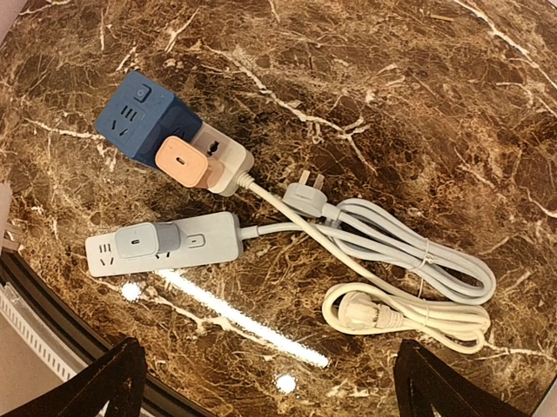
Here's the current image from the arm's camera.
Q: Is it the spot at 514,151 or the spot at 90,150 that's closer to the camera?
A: The spot at 514,151.
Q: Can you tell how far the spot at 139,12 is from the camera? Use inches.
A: 12.5 inches.
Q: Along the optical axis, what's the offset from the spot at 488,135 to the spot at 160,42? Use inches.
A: 2.3 inches.
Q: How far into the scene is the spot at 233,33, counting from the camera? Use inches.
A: 11.6 inches.
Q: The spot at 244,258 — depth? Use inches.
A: 11.1 inches.
